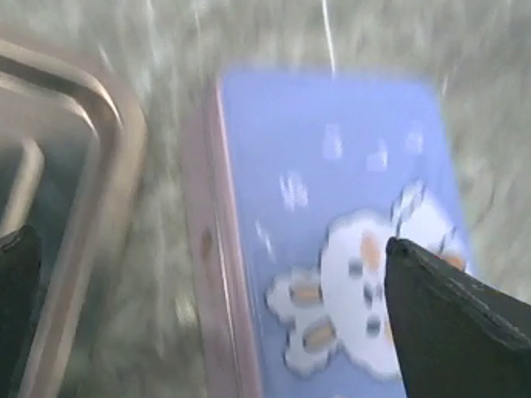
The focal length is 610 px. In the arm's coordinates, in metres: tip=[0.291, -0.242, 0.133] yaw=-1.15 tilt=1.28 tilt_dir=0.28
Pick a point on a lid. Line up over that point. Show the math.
Lid: pixel (329, 158)
Spot straight below the gripper: (106, 312)
Gap right in the image ≈ 0.079 m
Gap up in the image ≈ 0.063 m
Image right, in the arm's axes = (cos(yaw), sin(yaw)) = (cos(-1.15), sin(-1.15)) = (0.408, -0.913)
Image up, in the arm's axes = (-sin(yaw), cos(yaw)) = (0.913, 0.408)
Move = gap right * image right + gap up * image up = 0.079 * (0.408, -0.913) + 0.063 * (0.913, 0.408) = (0.090, -0.046) m
Goal = tip + move = (0.291, -0.242) + (0.090, -0.046) = (0.381, -0.288) m
Distance to move = sqrt(0.090^2 + (-0.046)^2) = 0.101 m
Already lined up (within 0.02 m)? 0.101 >= 0.02, so no
